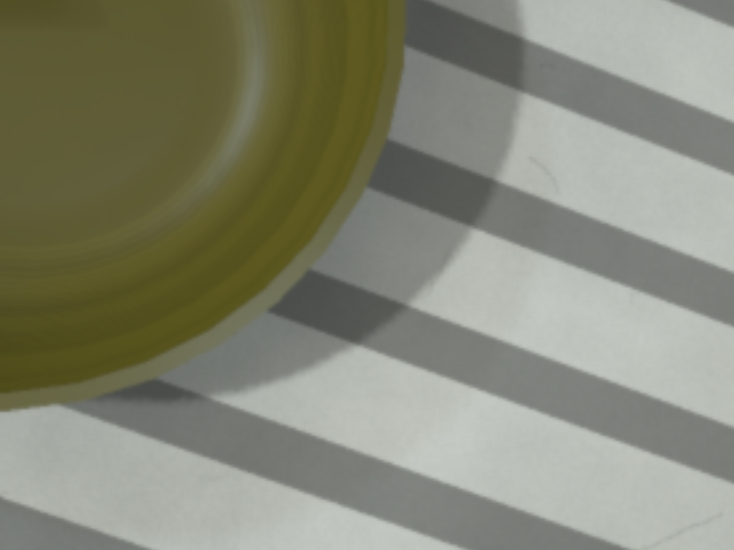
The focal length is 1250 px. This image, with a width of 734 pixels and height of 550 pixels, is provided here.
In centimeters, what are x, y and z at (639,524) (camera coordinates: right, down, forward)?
(5.2, 4.8, 23.4)

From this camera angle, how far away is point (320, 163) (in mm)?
227

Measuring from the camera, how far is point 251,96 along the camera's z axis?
24.2cm

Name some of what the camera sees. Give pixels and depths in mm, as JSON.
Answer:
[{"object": "bowl", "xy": [25, 112], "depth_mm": 242}]

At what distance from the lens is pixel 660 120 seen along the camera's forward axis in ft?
0.810

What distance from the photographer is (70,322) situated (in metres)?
0.227

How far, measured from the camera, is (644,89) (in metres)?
0.248

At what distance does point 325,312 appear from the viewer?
0.790ft

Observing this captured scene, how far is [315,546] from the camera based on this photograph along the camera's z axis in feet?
0.767

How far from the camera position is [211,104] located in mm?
243
